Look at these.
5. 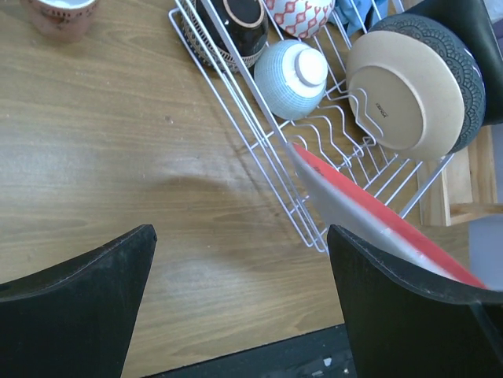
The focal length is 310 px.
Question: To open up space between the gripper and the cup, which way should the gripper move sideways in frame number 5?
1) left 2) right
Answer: 2)

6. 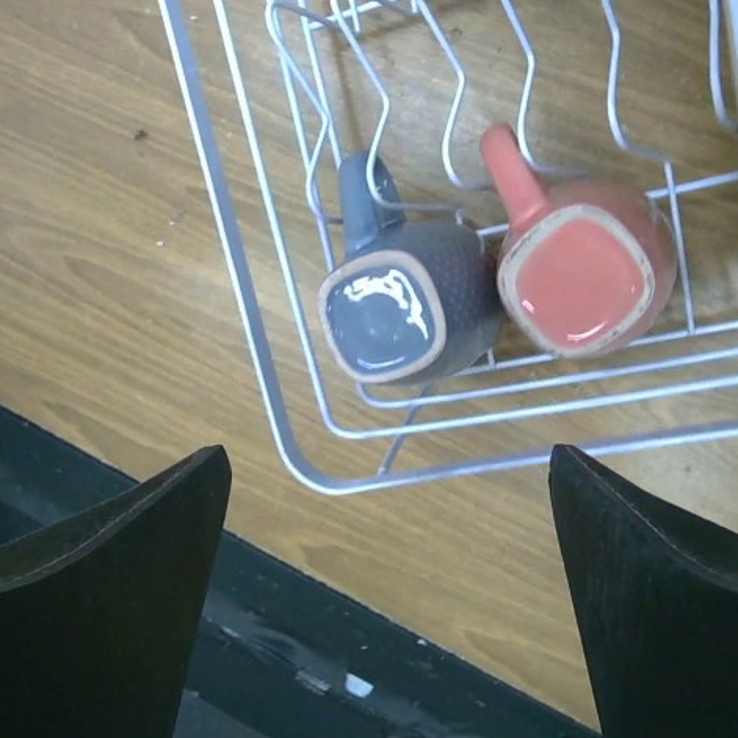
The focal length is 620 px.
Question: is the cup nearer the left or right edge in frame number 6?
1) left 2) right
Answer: 2)

